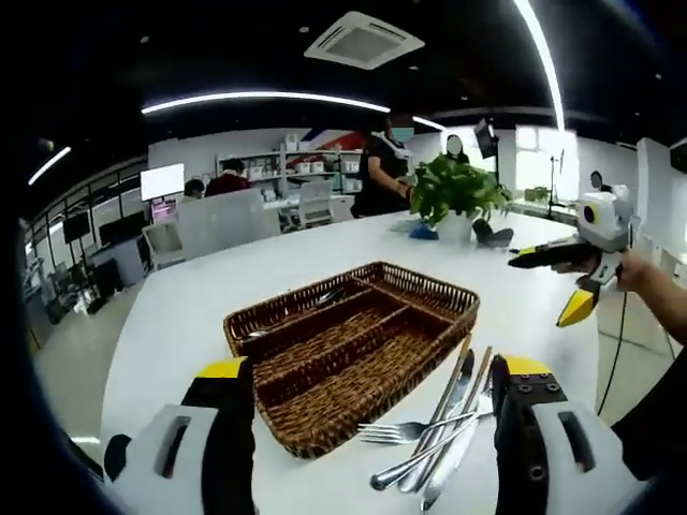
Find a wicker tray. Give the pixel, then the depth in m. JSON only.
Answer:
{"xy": [354, 354], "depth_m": 0.280}

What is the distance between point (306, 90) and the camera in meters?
2.895

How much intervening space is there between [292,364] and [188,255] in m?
0.879

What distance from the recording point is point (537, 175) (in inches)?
147.66

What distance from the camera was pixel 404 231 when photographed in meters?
0.972

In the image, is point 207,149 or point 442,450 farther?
point 207,149

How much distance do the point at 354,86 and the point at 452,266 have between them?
3919 millimetres

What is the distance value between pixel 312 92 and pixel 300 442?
4308 mm

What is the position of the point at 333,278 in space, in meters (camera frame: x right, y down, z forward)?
(-0.061, 0.028, 0.436)

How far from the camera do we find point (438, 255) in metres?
0.672

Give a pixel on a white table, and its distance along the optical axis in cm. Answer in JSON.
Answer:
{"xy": [204, 300], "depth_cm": 44.7}

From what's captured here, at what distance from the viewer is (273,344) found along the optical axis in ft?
0.944

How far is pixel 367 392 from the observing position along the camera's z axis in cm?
23.5

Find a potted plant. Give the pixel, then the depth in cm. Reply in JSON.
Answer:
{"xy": [456, 193], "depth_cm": 65.0}

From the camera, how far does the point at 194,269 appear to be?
2.125ft

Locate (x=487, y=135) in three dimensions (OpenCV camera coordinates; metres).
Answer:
(1.053, -1.101, 1.516)

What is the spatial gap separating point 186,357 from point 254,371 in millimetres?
150

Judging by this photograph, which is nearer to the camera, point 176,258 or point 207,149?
point 176,258

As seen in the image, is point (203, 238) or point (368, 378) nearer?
point (368, 378)

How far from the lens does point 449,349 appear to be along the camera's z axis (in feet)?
0.949

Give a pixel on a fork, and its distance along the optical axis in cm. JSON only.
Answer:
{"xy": [392, 432], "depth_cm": 18.7}
